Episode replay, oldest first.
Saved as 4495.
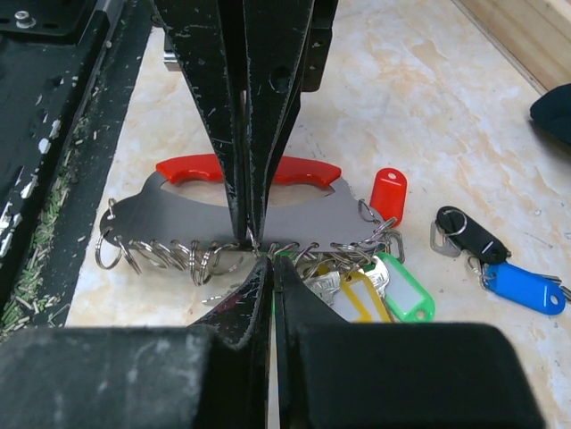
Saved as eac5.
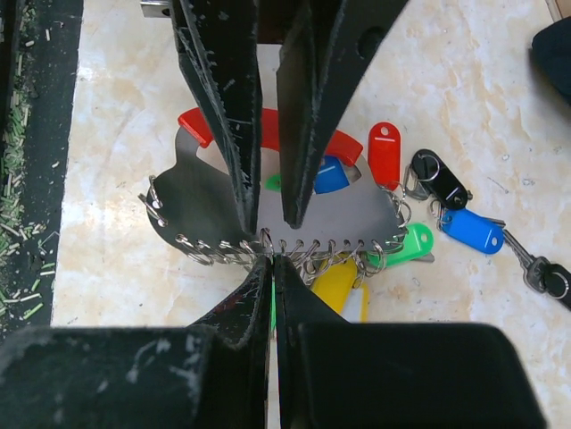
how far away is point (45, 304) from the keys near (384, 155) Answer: Straight-line distance, the keys near (384, 155) to point (45, 304): 9.1 in.
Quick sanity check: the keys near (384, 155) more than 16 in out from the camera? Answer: no
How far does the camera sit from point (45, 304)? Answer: The range from the camera to point (45, 304) is 8.1 in.
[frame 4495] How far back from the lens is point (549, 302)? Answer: The distance between the camera and point (549, 302) comes out to 8.1 in.
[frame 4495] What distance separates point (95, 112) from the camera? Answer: Measured from the camera, point (95, 112) is 10.5 in away.
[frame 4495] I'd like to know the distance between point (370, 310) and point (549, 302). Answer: A straight line from point (370, 310) to point (549, 302) would be 4.5 in long.
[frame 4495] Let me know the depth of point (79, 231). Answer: Along the camera's viewing axis, point (79, 231) is 8.8 in out.
